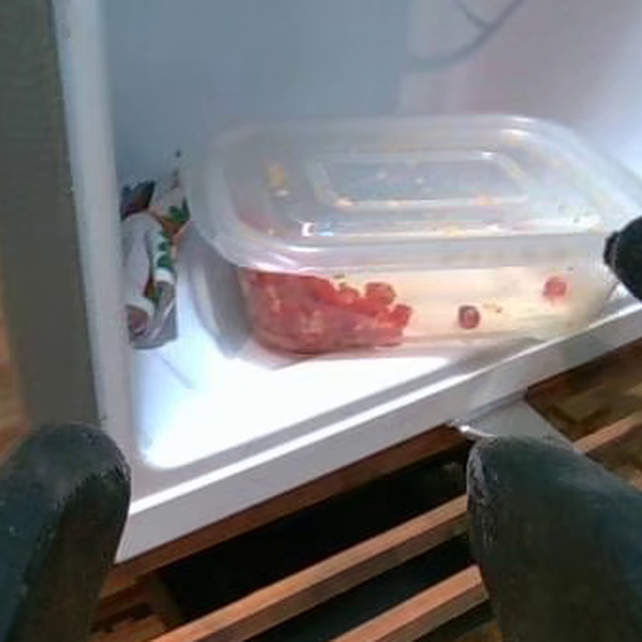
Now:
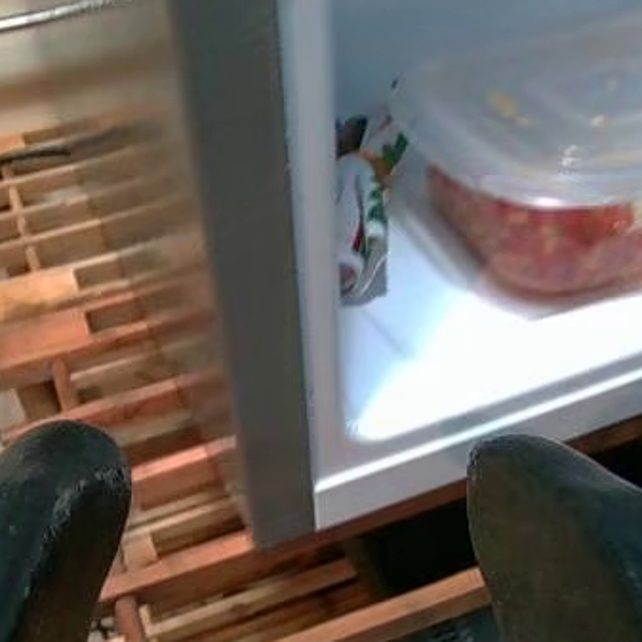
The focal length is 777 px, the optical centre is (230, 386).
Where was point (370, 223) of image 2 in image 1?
[159, 271]
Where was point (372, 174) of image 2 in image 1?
[160, 229]
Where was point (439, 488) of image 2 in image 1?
[232, 516]
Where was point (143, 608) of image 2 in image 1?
out of view
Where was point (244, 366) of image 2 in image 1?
[36, 390]
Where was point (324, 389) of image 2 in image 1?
[116, 415]
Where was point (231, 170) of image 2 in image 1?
[17, 193]
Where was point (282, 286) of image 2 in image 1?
[71, 309]
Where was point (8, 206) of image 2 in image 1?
out of view
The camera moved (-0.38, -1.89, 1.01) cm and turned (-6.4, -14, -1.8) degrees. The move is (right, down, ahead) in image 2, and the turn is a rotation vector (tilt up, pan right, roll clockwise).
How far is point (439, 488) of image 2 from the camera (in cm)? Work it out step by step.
Same point in image 1: (232, 516)
Lens distortion: small
With the camera's turn undone = (232, 516) rotated by (6.4, 14, 1.8) degrees = (422, 433)
Parallax in y = 433 - 488 = -55 px
Pixels from centre = 433 - 386 = 47 px
Depth = (focal length * move down - pixels from centre * move ahead) / parallax = (777 * (-1.89) - 47 * 1.01) / (-55) = (-1468.53 - 47.47) / (-55) = -1516 / (-55) = 27.6 cm
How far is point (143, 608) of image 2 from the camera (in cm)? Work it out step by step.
Same point in image 1: out of view, so can't triangulate
Estimated depth ≈ 26.4 cm
